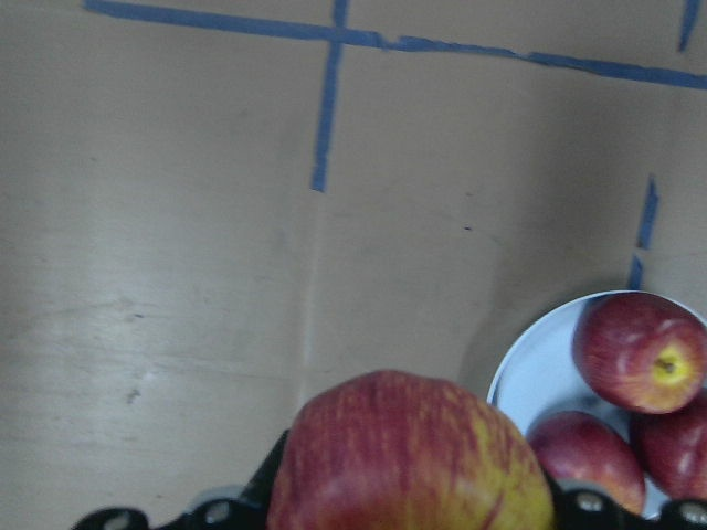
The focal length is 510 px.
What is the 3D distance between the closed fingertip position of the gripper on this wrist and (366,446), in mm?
61

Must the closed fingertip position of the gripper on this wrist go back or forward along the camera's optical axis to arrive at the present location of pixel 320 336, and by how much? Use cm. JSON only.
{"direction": "forward", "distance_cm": 20.8}

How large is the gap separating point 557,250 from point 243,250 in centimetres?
22.1

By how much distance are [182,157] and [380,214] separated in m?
0.14

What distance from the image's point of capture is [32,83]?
1.094 feet

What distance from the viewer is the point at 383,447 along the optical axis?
10.3 centimetres

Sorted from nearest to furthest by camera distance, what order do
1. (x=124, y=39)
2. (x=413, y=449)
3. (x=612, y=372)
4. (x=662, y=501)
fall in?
(x=413, y=449)
(x=612, y=372)
(x=124, y=39)
(x=662, y=501)

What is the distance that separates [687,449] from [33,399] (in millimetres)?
444

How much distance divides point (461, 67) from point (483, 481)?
300 mm

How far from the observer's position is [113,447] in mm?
378

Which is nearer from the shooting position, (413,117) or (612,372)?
(612,372)

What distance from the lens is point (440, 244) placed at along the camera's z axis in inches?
14.17

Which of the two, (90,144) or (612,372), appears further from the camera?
(90,144)

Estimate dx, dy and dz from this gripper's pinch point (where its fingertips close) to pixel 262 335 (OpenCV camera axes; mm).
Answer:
(-78, -9, 207)

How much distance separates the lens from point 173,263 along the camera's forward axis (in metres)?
0.36

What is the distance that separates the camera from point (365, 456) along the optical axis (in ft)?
0.34

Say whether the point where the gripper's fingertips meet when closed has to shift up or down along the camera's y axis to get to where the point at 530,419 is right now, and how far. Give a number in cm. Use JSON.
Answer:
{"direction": "down", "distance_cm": 5.5}

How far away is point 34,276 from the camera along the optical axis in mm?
355

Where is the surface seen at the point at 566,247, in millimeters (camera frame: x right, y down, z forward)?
(149, -13, 363)

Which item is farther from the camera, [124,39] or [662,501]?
[662,501]

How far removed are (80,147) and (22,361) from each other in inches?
6.25

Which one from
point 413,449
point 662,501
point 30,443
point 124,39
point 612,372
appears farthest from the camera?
point 30,443

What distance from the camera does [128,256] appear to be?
1.164 feet

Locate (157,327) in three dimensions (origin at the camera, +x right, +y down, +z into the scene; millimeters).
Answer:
(-140, 43, 364)

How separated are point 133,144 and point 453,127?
0.21 m

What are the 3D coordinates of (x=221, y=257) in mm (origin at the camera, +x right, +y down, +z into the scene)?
(-93, -6, 357)

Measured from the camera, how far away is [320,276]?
0.36 m
